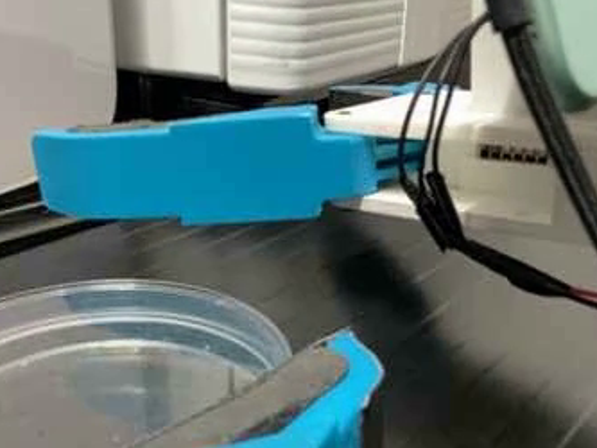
the point at <90, 237> camera depth (cm): 29.5
the point at <63, 176> camera depth (cm): 23.3
the point at <411, 323> camera depth (cm): 23.9
the point at <522, 169> camera depth (cm): 19.8
